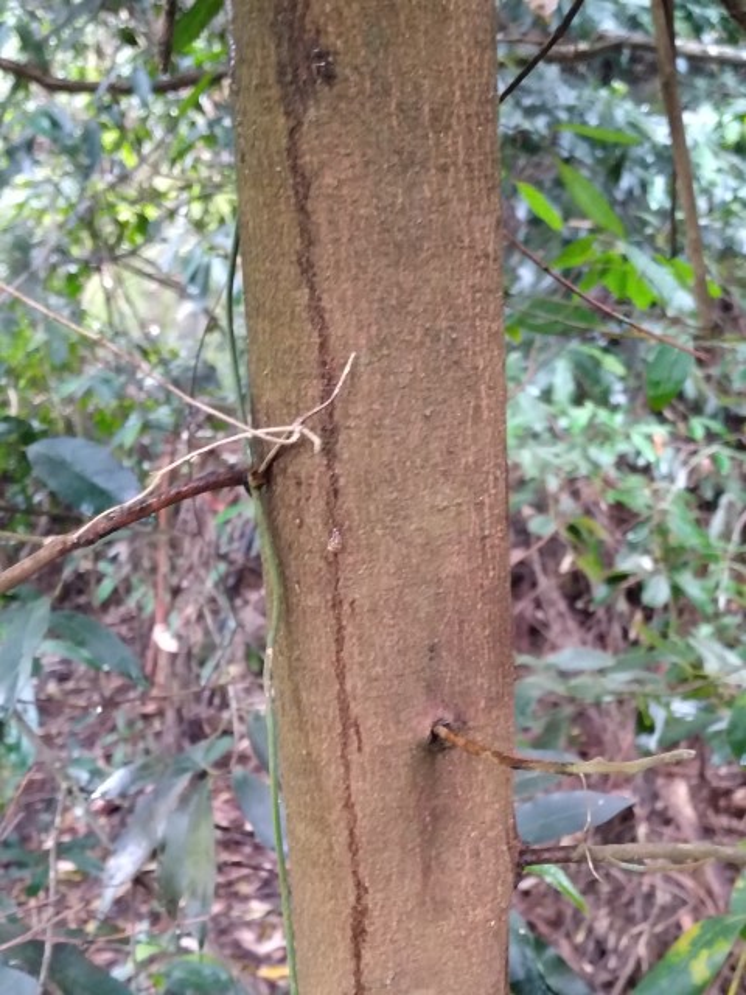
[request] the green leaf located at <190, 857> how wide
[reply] 42 millimeters
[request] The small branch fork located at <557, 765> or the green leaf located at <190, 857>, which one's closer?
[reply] The small branch fork
